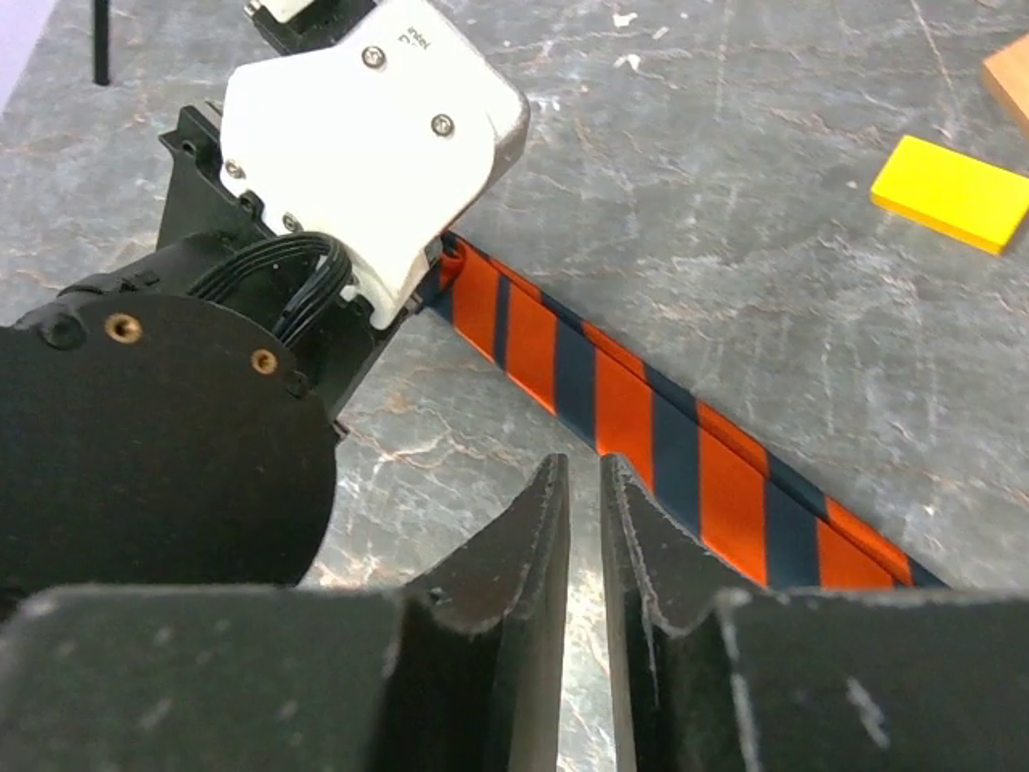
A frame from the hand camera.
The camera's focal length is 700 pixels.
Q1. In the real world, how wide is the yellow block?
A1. roughly 28 mm

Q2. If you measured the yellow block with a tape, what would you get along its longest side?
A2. roughly 50 mm

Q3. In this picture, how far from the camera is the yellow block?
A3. roughly 251 mm

